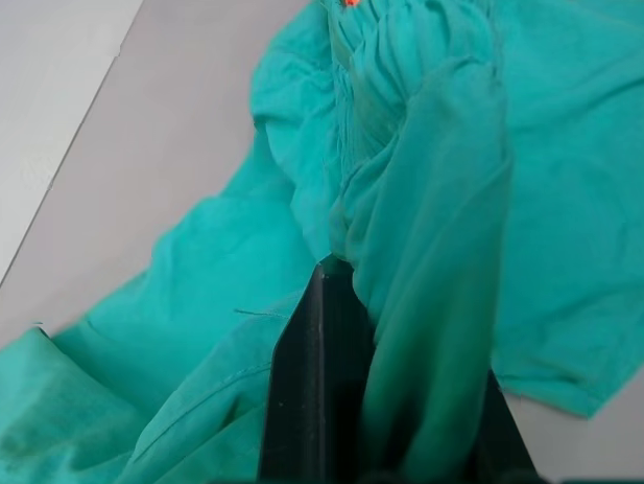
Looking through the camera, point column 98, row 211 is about 0.25m away.
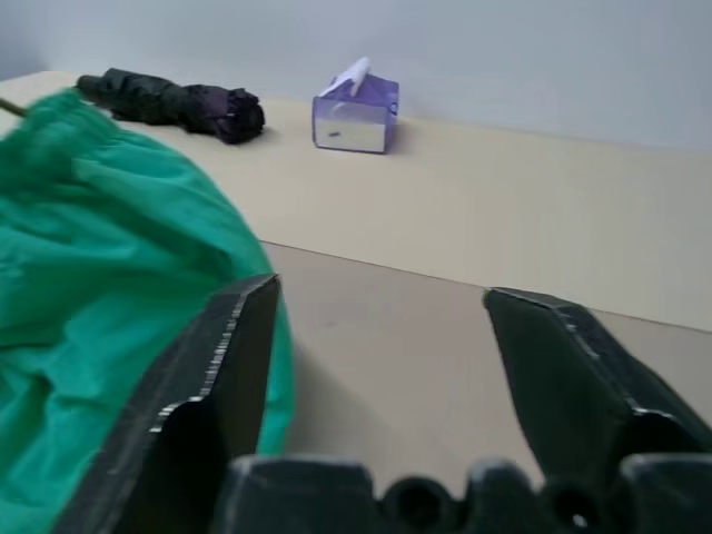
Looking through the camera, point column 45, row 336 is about 0.19m away.
